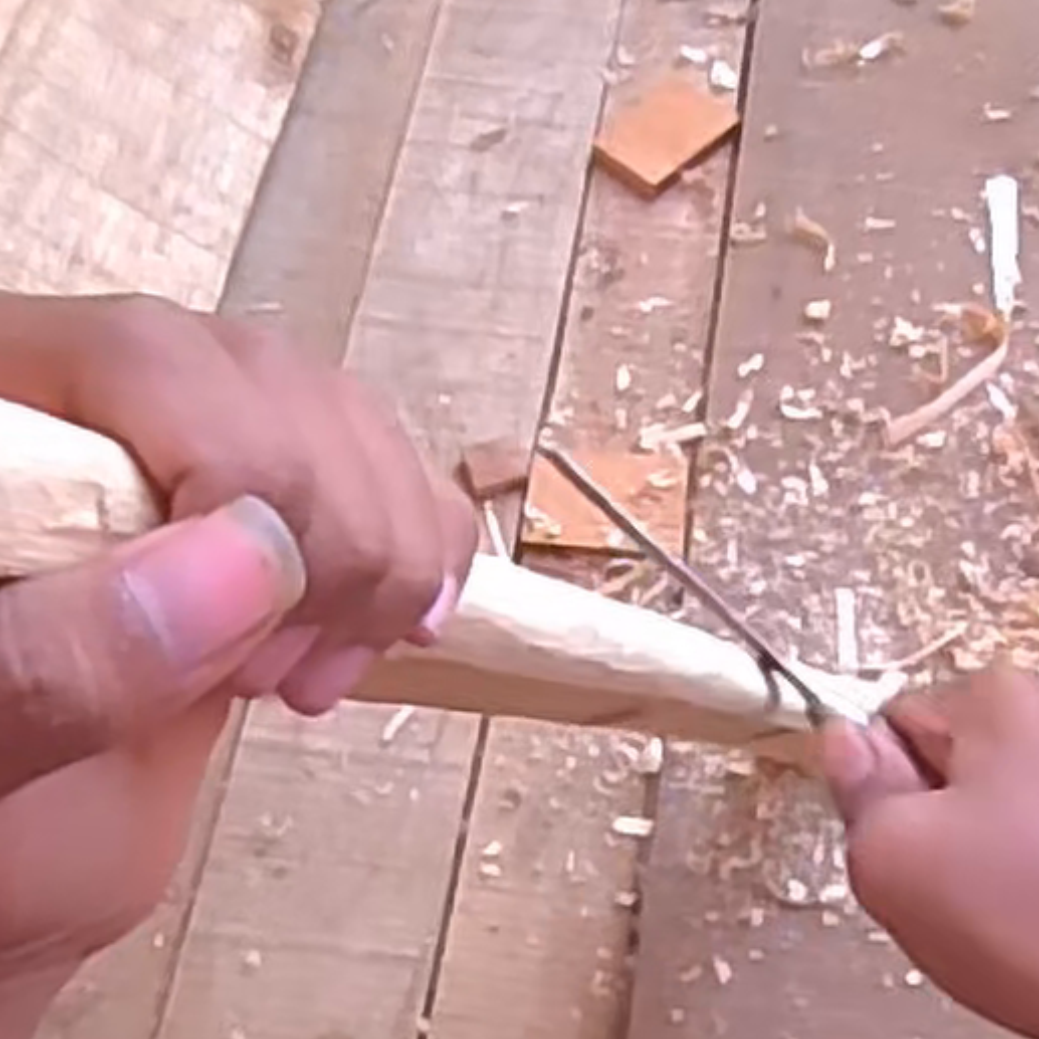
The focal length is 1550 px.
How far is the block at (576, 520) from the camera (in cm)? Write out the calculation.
Edge pixels: (522, 495), (687, 504)
Real size ≈ 6.5 cm
Size in pixels = √((687 − 522)² + (504 − 495)²) = 165 px
Depth = focal length × real size ÷ size in pixels = 1550 × 6.5 ÷ 165 = 61.1 cm
